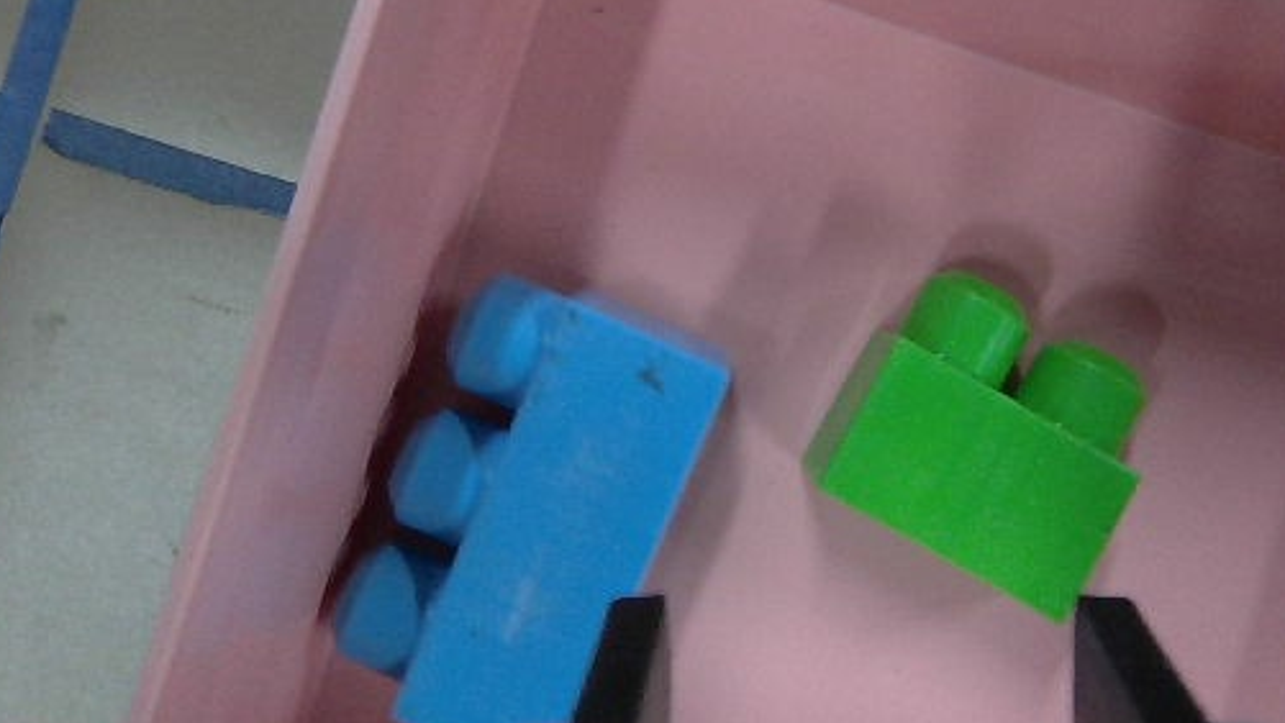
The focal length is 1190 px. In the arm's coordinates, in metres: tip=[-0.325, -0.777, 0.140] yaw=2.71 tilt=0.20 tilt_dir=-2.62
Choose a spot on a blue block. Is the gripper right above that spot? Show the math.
Blue block: at (557, 506)
Spot straight below the gripper: (785, 484)
Gap right in the picture ≈ -0.053 m
Gap up in the picture ≈ 0.002 m
Picture right, in the arm's axes = (cos(yaw), sin(yaw)) = (cos(2.71), sin(2.71)) = (-0.908, 0.418)
Picture up, in the arm's axes = (-sin(yaw), cos(yaw)) = (-0.418, -0.908)
Move = gap right * picture right + gap up * picture up = -0.053 * (-0.908, 0.418) + 0.002 * (-0.418, -0.908) = (0.047, -0.024) m
Target = tip + move = (-0.325, -0.777) + (0.047, -0.024) = (-0.278, -0.801) m
Distance to move = sqrt(0.047^2 + (-0.024)^2) = 0.053 m
Lined up (within 0.02 m)? 0.053 >= 0.02, so no
